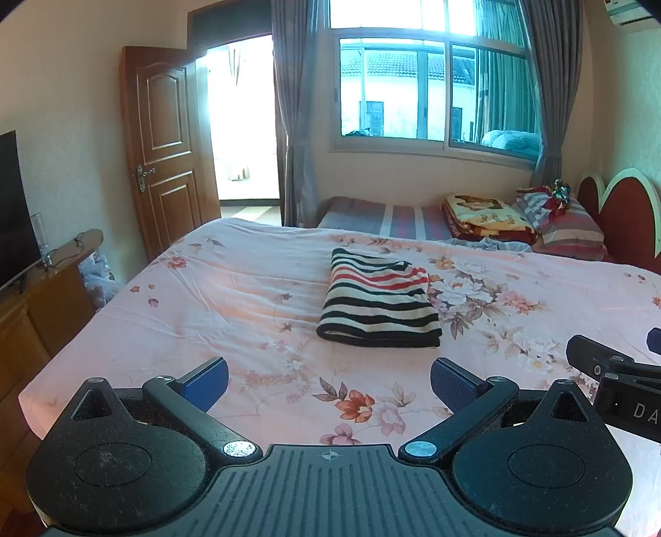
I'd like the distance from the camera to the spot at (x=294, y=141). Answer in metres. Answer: 2.01
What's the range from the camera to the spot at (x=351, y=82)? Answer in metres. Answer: 1.98
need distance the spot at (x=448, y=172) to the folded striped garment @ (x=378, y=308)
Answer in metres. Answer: 1.85
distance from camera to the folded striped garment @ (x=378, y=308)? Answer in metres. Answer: 0.55
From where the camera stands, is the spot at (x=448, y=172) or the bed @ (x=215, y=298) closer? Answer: bed @ (x=215, y=298)
